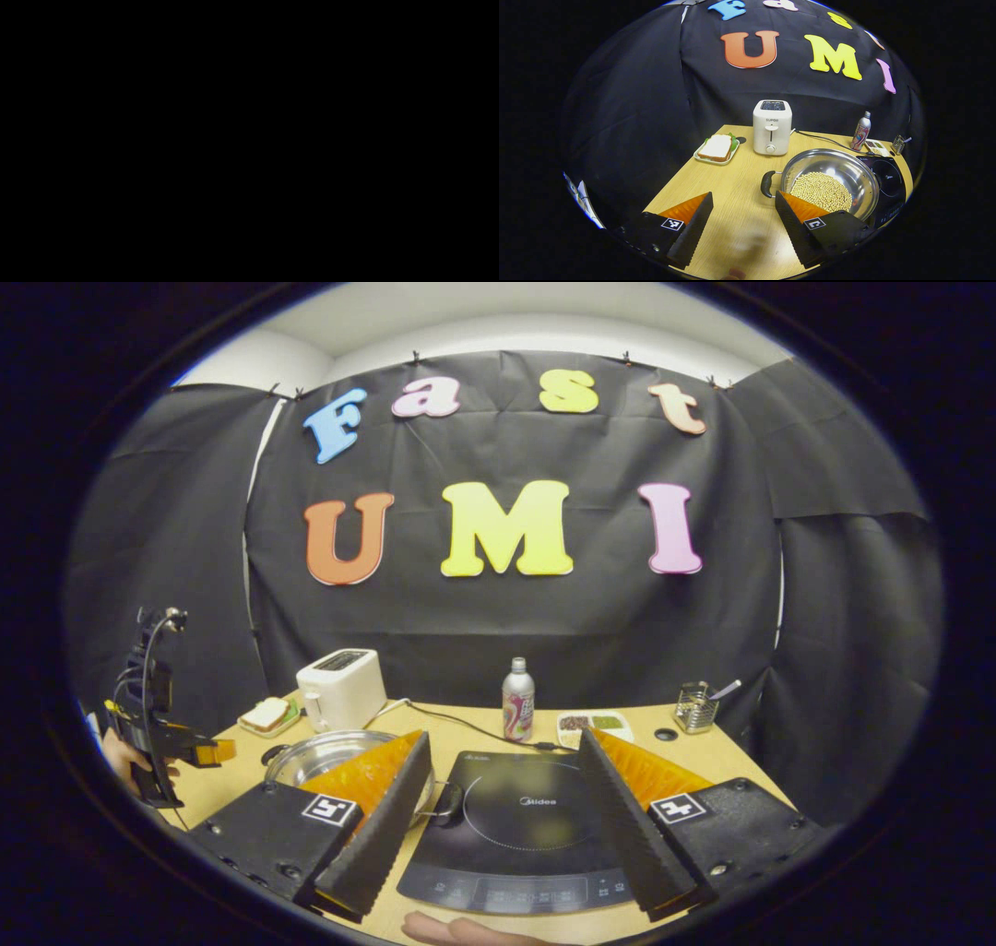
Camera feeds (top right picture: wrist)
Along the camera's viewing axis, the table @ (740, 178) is 31.4 centimeters out.
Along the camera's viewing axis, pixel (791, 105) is 58.1 centimeters out.
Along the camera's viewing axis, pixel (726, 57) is 49.1 centimeters out.
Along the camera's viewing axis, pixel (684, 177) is 31.5 centimeters out.
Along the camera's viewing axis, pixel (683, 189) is 27.7 centimeters out.
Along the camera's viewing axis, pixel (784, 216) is 10.3 centimeters out.
